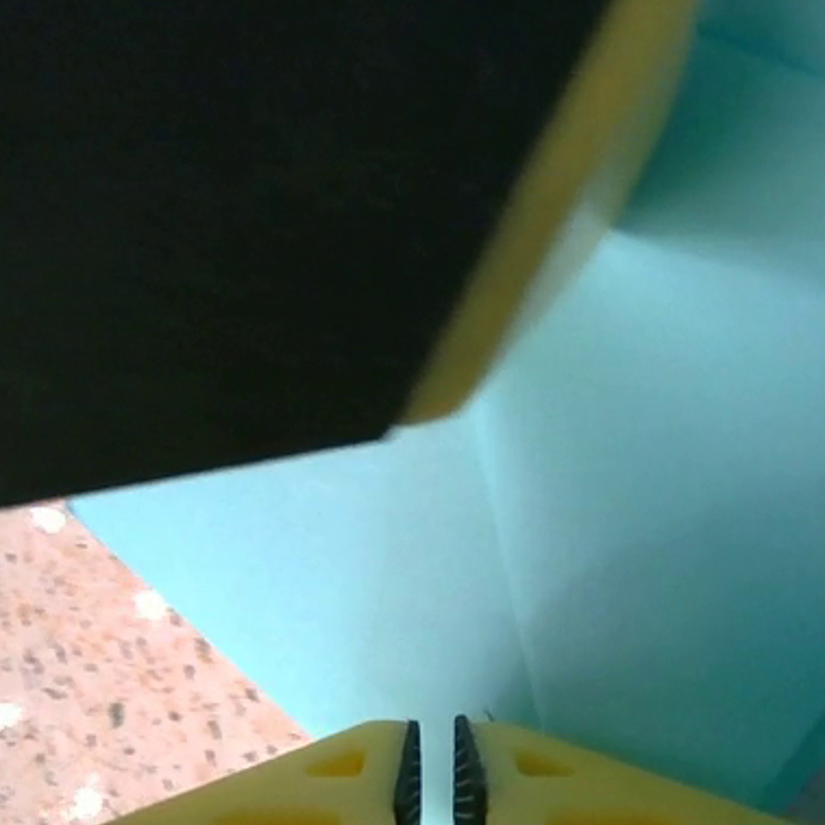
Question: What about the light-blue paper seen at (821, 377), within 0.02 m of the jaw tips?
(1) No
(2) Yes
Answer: 1

